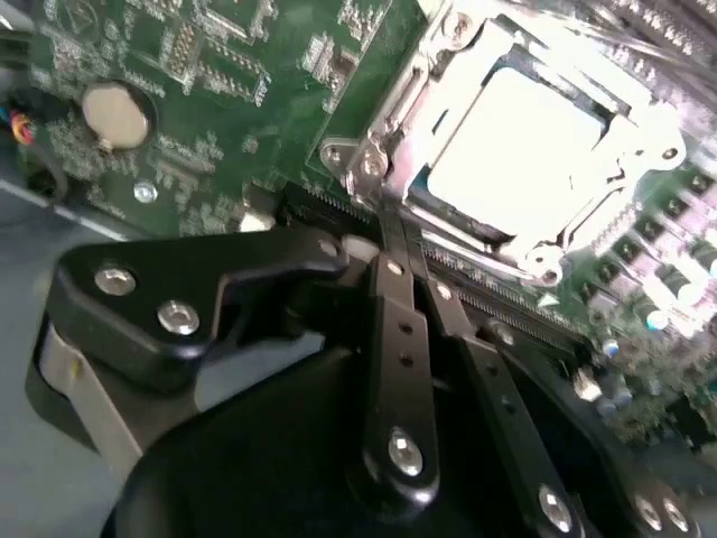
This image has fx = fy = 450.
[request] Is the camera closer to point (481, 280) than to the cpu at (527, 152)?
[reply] no
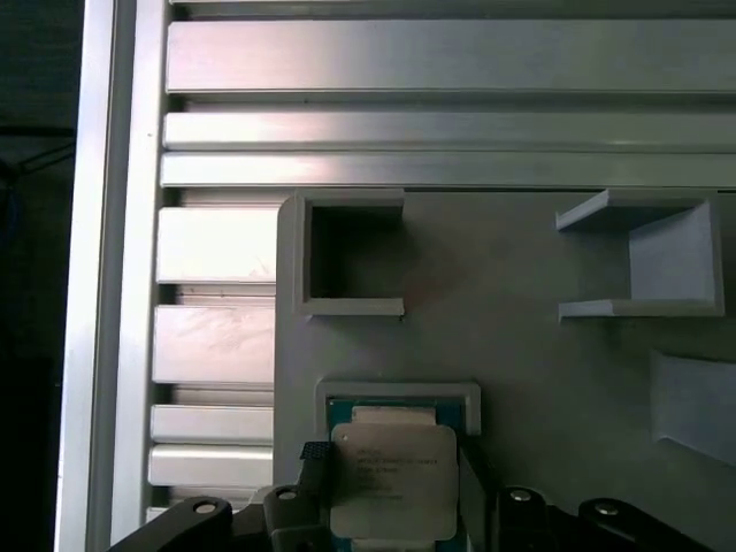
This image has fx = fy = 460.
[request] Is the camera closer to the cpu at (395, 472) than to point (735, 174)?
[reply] yes
